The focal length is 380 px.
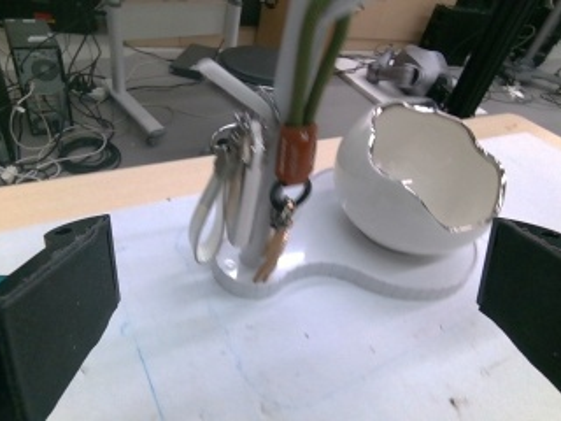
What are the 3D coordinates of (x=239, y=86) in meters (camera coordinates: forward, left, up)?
(0.186, 0.020, 0.061)

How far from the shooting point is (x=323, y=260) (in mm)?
301

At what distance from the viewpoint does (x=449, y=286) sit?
0.311 m

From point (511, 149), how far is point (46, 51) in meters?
1.400

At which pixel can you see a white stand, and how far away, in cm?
[260,206], 23.9 cm

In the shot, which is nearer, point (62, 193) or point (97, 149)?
point (62, 193)

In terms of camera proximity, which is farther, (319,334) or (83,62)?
(83,62)

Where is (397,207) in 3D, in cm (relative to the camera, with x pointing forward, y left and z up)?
(27.3, -8.2, 0.2)

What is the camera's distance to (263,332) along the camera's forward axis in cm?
25.8

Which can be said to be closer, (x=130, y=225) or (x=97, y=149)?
(x=130, y=225)

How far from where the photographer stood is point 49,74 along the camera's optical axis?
1298 millimetres

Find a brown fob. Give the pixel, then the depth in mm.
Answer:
(295,153), 205 mm

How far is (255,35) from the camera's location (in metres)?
2.527

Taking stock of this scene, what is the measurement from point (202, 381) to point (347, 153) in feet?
0.628

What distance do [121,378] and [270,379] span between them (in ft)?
0.290

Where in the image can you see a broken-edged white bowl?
[414,179]

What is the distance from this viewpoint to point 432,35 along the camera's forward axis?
2.966 meters

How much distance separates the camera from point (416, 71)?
7.330 feet

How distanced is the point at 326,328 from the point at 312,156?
12.9 centimetres

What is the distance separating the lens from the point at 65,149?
136.2 centimetres
